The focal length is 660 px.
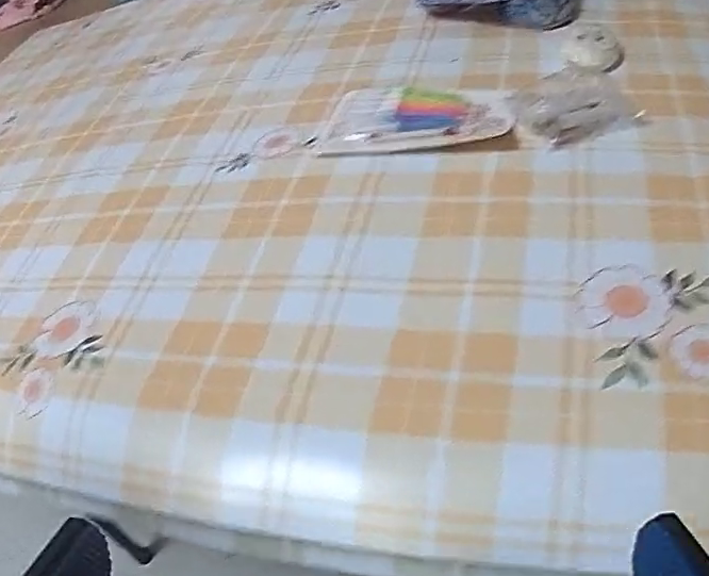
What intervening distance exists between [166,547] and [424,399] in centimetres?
65.3

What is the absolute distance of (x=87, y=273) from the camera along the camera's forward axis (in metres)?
0.349

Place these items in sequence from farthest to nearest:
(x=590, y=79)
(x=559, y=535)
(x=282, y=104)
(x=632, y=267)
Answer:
(x=282, y=104) > (x=590, y=79) > (x=632, y=267) > (x=559, y=535)

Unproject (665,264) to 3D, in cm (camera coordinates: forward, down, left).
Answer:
(25.8, -1.2, -13.2)

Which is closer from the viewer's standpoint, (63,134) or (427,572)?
(427,572)

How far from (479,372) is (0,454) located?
0.237m

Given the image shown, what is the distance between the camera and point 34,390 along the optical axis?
29.4 cm

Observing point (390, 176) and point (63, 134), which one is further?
point (63, 134)

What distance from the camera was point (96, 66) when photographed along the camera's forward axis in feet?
1.944

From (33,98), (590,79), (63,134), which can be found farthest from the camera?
(33,98)

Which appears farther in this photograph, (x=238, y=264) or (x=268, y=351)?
(x=238, y=264)

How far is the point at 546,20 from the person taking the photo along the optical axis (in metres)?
0.420

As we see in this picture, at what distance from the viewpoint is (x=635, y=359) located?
230 millimetres

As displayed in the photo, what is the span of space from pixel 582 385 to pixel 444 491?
64 mm

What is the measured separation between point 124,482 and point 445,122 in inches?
9.84

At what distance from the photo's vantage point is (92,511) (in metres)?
0.274

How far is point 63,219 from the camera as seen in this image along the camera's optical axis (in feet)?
1.305

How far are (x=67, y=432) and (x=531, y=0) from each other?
1.281 feet

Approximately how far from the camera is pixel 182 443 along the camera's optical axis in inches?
10.05

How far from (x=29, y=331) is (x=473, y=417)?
243 mm

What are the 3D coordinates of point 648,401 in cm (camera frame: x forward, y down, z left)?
(21.6, 3.9, -10.5)

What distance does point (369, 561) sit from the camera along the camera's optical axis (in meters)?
0.223

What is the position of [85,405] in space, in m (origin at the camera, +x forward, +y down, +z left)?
(0.279, 0.052, 0.123)
